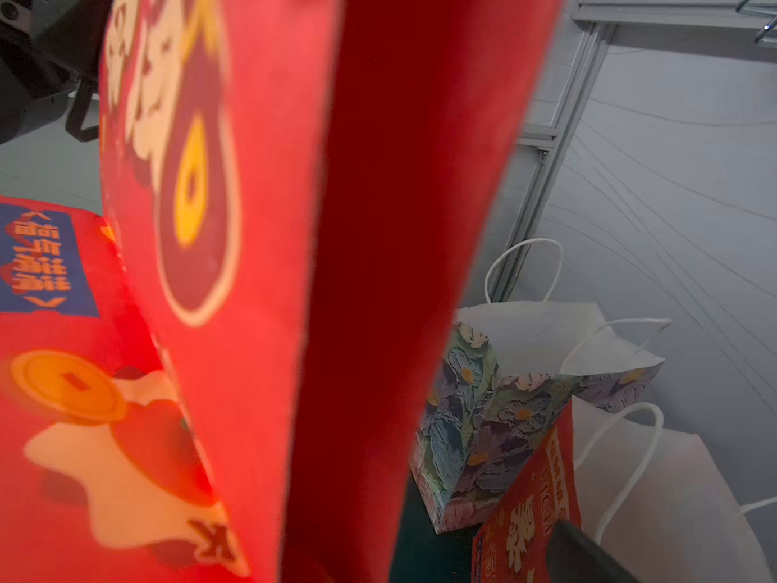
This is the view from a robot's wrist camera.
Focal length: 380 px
How far are the tips of the gripper jaws from the bag at (528, 354)? around 0.421 meters
